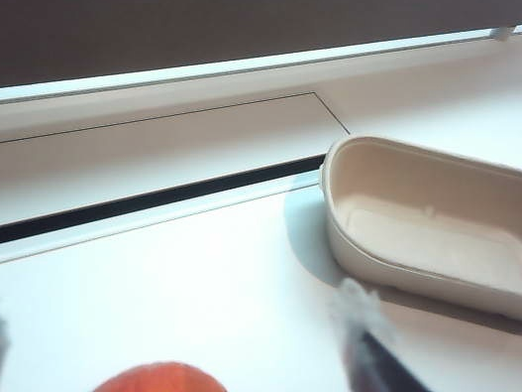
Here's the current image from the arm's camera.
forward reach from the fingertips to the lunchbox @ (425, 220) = 21 cm.
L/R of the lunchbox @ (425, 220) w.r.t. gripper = Right.
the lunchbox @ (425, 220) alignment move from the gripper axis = 17 cm to the right; 13 cm down.
